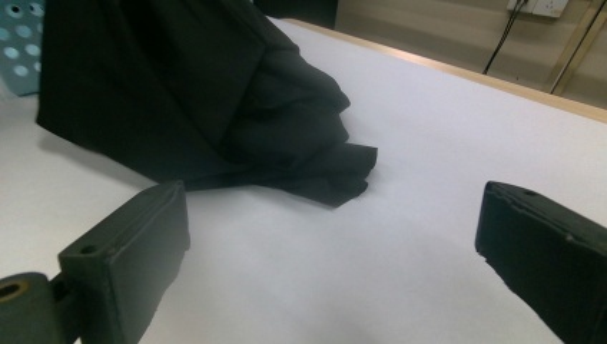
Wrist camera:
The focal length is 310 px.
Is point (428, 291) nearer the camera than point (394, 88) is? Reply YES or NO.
YES.

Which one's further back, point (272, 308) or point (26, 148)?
Point (26, 148).

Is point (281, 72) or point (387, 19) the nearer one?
Point (281, 72).

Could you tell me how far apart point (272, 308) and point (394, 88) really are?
273 mm.

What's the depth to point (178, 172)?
198 mm.

